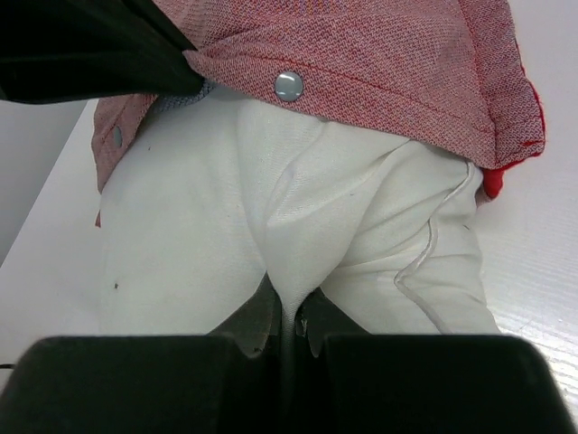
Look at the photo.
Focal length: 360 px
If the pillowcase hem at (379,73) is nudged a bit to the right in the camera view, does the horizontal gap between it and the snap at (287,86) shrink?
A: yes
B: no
B
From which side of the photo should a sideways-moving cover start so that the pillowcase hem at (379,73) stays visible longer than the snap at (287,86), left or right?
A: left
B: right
A
